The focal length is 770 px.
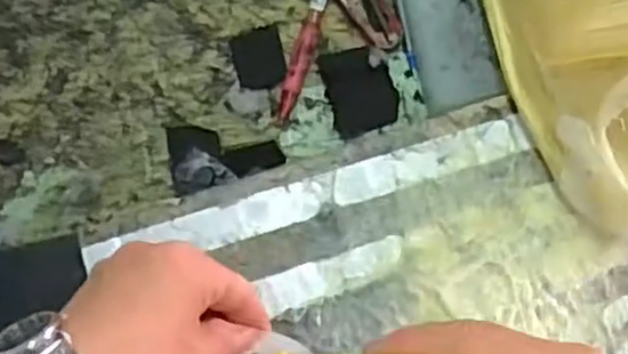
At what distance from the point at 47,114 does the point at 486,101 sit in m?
0.243

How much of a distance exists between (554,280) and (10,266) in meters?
0.269

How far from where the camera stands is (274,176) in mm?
391

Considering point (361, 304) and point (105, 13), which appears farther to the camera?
point (105, 13)

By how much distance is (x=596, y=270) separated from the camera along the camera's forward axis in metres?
0.390

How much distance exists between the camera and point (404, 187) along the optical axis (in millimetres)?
395

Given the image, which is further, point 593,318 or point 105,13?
point 105,13

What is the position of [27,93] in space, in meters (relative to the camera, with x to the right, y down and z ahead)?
(-0.162, -0.048, 0.434)

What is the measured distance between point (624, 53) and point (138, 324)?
25.9cm

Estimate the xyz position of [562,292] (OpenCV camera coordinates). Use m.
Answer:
(0.126, 0.059, 0.387)

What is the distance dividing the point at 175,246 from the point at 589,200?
0.202 m

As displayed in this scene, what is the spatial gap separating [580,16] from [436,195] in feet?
0.375

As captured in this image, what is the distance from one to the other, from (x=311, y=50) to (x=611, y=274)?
0.202 m

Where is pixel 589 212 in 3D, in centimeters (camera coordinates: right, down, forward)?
(13.7, 1.8, 37.9)

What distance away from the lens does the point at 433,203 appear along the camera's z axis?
39.3 cm

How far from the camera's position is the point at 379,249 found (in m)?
0.387

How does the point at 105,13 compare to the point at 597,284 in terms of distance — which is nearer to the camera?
the point at 597,284

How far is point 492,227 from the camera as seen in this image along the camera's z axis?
0.391 metres

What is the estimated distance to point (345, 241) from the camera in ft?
1.270

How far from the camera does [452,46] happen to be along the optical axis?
421mm

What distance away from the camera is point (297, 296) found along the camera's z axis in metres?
0.379
